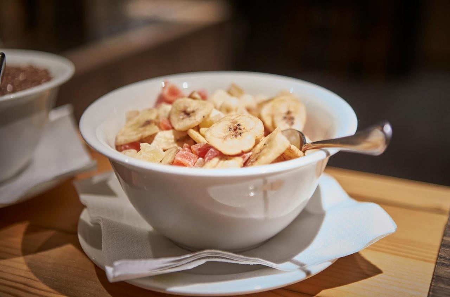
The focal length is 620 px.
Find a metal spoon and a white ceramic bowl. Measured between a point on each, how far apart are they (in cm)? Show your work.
Metal spoon: pixel (348, 143), depth ≈ 33.0 cm
White ceramic bowl: pixel (219, 191), depth ≈ 32.8 cm
Gap in the image plane ≈ 7.3 cm
Depth gap = 33.0 - 32.8 = 0.2 cm
Straight-line distance = sqrt(gap in the image plane^2 + depth gap^2) = sqrt(7.3^2 + 0.2^2) = 7.3 cm
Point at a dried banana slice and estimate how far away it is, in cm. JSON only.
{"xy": [235, 133], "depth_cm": 36.6}
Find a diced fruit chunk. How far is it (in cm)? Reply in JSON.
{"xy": [150, 153], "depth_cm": 36.8}
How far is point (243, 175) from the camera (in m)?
0.32
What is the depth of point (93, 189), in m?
0.43
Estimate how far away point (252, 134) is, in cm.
36.6
